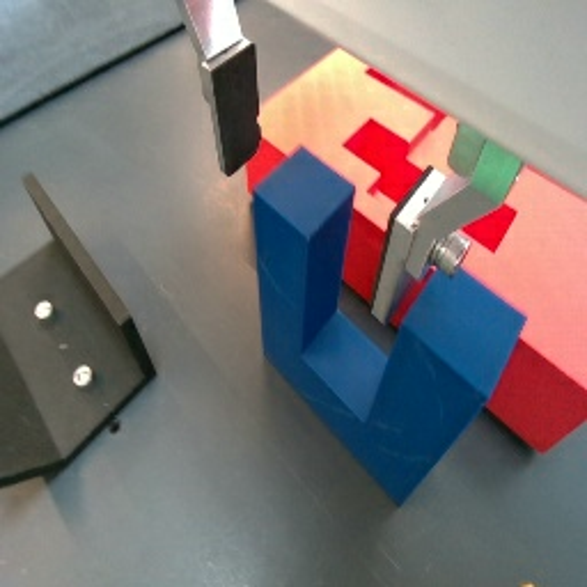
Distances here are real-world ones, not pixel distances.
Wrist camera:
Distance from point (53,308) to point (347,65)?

about 24.9 centimeters

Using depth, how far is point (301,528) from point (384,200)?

about 14.8 centimeters

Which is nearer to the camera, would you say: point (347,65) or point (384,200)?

point (384,200)

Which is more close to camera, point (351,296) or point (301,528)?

point (301,528)

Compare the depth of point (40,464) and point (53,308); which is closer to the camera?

point (40,464)

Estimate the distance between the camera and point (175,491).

about 18.6 centimeters

